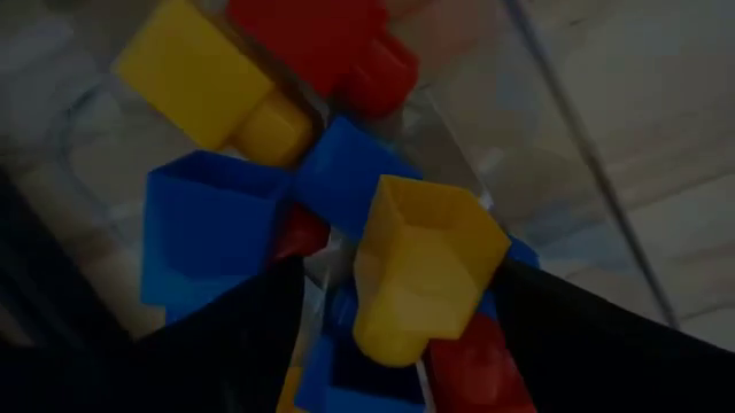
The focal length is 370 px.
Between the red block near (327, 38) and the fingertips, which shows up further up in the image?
the red block near (327, 38)
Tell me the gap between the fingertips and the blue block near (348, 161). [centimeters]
4.0
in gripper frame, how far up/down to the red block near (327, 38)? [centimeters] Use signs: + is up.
6.5
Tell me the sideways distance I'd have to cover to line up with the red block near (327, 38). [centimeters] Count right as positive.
-2.2
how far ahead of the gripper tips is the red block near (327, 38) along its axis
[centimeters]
2.0
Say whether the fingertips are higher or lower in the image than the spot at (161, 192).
lower
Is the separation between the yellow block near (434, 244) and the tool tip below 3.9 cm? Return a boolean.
true
